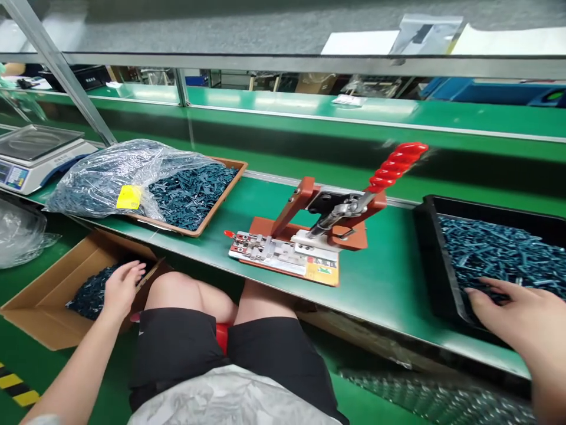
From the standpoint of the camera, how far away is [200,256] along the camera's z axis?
41.5 centimetres

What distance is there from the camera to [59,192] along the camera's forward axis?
0.31m

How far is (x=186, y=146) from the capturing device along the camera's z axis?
1247 millimetres

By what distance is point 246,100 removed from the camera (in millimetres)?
3164

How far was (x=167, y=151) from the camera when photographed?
0.46 meters

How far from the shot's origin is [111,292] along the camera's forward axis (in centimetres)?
27.9

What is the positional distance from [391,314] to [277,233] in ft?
0.94

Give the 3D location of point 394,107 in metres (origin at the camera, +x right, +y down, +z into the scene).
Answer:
(0.591, -0.809, 1.409)

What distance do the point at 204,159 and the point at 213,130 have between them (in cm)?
89.8

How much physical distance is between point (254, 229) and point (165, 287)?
34.7 centimetres

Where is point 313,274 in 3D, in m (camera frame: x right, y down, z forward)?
(0.057, 0.174, 0.444)

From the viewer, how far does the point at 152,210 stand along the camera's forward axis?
1.216 ft

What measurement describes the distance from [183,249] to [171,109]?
1.18 m

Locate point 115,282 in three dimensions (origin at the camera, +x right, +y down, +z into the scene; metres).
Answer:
(-0.341, 0.202, 0.294)

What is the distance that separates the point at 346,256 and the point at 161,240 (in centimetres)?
47.3

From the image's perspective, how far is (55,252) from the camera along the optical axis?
0.79 metres

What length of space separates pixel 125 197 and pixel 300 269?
0.46m

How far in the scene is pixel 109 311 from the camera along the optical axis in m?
0.25
